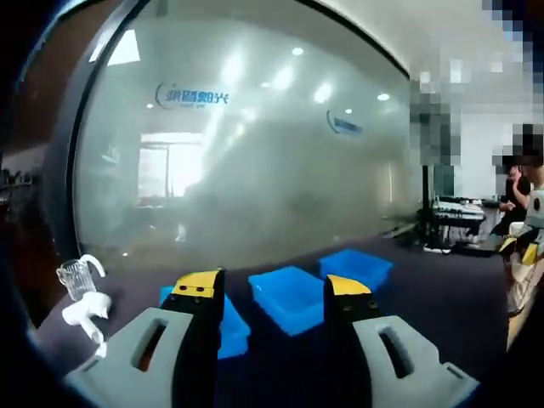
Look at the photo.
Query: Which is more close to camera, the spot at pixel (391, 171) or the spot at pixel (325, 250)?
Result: spot at pixel (325, 250)
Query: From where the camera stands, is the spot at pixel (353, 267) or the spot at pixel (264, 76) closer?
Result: spot at pixel (353, 267)
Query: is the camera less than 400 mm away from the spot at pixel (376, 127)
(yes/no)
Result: no
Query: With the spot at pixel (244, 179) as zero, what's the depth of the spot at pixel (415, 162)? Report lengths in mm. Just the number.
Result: 579
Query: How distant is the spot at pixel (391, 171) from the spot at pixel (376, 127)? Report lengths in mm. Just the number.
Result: 281
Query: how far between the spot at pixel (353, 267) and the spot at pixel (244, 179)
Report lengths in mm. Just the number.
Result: 416
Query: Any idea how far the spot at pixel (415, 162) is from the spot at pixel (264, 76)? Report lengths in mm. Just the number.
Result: 1291
